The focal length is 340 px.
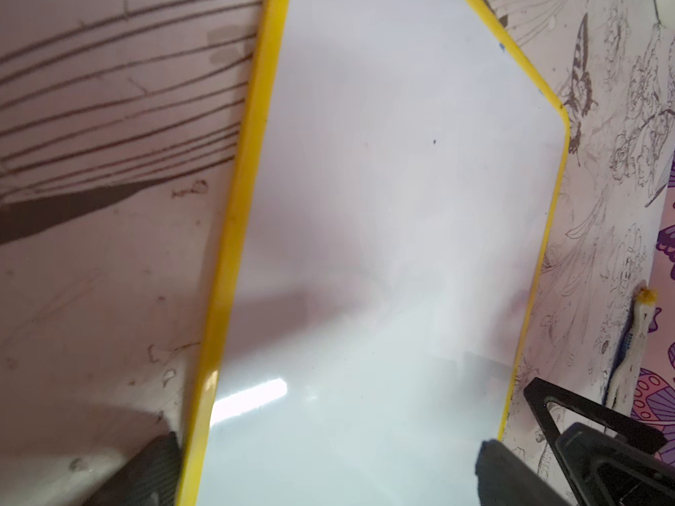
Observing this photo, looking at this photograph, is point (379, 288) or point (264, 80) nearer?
point (264, 80)

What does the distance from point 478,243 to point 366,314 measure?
0.252 ft

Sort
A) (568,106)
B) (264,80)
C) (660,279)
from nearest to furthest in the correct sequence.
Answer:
(264,80) → (568,106) → (660,279)

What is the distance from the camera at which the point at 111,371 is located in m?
0.080

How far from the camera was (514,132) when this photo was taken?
180mm

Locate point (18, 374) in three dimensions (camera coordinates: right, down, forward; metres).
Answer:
(-0.068, 0.024, 0.069)

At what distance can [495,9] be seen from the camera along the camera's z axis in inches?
6.04

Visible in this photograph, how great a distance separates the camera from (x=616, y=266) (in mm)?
348

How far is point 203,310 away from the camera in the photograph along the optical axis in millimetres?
92

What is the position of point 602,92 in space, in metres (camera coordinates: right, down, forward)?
(0.189, -0.107, 0.251)

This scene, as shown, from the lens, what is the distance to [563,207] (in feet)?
0.784

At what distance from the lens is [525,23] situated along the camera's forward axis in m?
0.171

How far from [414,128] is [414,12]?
0.117 feet

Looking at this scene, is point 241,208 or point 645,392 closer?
point 241,208

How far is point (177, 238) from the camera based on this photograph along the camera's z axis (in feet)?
0.280

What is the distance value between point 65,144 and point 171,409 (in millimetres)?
65

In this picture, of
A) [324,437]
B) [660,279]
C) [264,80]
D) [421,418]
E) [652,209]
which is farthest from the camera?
[660,279]

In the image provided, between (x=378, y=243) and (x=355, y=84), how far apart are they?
5.1cm

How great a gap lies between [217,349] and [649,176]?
478mm

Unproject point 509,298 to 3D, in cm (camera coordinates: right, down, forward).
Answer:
(10.3, 2.6, 20.6)

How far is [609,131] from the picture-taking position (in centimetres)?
27.4

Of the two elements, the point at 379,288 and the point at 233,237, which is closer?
the point at 233,237
